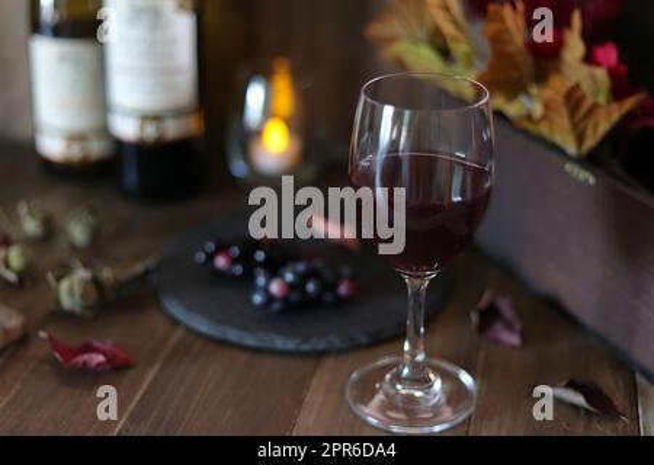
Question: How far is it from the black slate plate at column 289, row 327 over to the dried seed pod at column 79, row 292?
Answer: 5 in

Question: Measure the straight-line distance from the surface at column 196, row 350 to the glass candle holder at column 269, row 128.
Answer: 12 in

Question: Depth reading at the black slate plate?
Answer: 41 in

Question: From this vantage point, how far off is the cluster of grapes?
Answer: 42 in

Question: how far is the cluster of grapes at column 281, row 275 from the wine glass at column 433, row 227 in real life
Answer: 7 in

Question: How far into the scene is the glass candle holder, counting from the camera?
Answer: 51 in

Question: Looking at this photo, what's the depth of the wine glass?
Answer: 36 in

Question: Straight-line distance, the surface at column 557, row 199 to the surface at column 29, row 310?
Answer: 14 in

